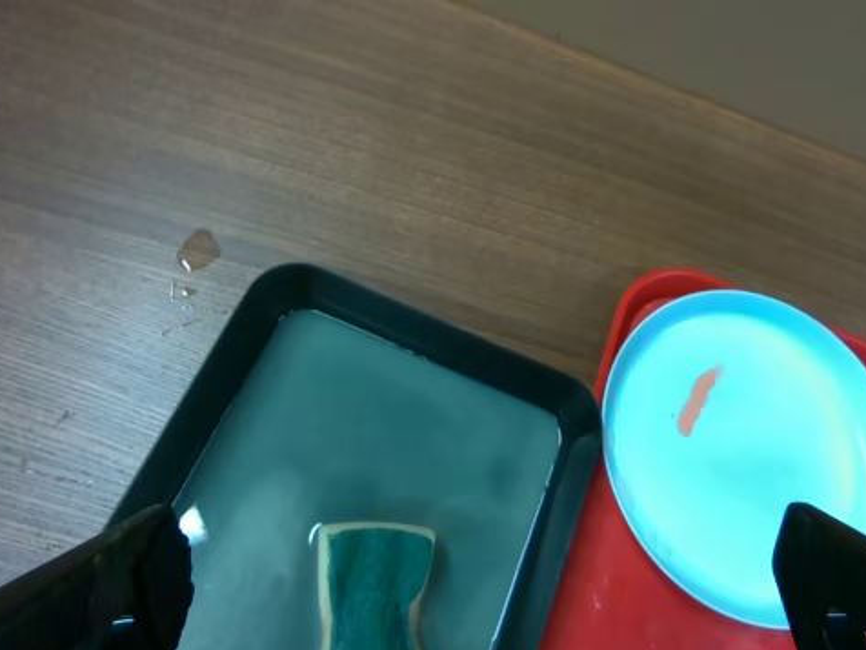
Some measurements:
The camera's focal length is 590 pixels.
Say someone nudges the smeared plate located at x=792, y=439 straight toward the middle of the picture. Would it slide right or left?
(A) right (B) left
(B) left
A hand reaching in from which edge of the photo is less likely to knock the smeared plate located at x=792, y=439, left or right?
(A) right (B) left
(B) left
